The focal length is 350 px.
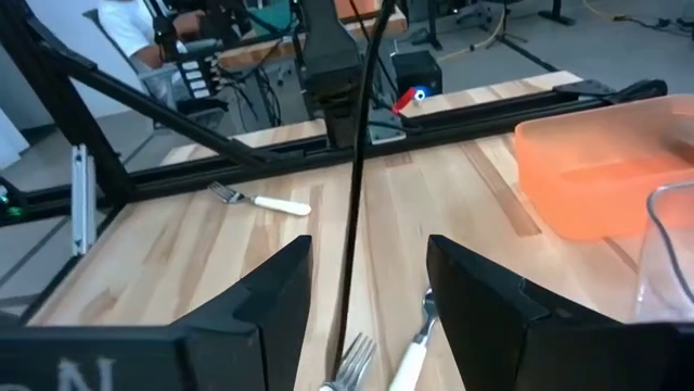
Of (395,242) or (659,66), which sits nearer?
(395,242)

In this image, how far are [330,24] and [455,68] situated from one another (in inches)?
118.17

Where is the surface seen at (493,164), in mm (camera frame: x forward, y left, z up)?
(440, -186, 35)

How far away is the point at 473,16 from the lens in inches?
165.57

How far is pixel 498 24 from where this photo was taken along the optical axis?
382.4 centimetres

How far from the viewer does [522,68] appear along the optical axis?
9.152ft

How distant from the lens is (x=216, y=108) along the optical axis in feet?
5.639

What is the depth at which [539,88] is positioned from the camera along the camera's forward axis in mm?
573

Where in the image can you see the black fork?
(355, 364)

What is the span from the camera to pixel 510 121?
48.8 centimetres

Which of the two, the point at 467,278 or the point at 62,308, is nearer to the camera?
the point at 467,278

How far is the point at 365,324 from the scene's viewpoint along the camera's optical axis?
290mm

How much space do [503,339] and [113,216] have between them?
0.589 metres

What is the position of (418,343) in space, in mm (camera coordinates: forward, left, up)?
(262, -54, -112)

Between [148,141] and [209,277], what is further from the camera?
[148,141]

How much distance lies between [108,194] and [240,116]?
125.8 centimetres

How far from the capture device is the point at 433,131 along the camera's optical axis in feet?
1.651

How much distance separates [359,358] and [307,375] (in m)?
0.041
